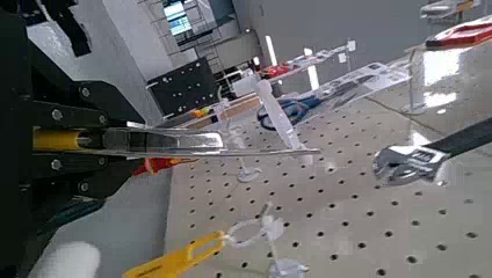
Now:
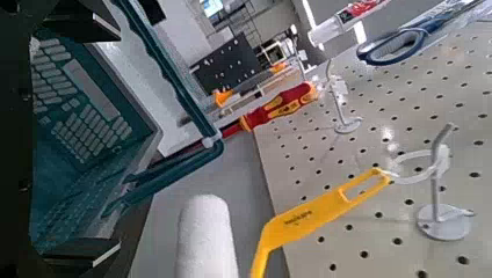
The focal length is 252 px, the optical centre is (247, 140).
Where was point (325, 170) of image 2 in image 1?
[217, 217]
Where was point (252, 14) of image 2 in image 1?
[217, 41]
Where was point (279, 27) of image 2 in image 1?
[242, 56]
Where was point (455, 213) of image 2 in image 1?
[297, 268]
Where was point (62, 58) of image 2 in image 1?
out of view
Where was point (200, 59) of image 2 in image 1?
[158, 76]
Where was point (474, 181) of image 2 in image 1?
[319, 239]
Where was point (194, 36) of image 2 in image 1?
[155, 52]
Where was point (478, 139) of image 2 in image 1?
[332, 202]
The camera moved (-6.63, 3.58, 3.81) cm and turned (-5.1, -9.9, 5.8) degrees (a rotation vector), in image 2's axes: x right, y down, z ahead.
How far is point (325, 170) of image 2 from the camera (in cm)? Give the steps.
Same point in image 1: (217, 217)
Lens distortion: small
Without the rotation = (217, 217) rotated by (5.1, 9.9, -5.8) degrees = (267, 193)
Disparity in x = 267 − 325 = -58 px
Pixels from centre = 267 − 247 = 20 px
Depth = (focal length × move right − pixels from centre × move ahead) / disparity = (252 × (-6.63) − 20 × 3.81) / (-58) = (-1670.76 − 76.2) / (-58) = -1746.96 / (-58) = 30.1 cm
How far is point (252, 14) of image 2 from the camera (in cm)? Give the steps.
Same point in image 1: (217, 41)
Lens distortion: small
Without the rotation = (217, 41) rotated by (5.1, 9.9, -5.8) degrees = (249, 17)
Disparity in x = 249 − 252 = -3 px, too small to triangulate
Estimated depth ≈ 544.4 cm
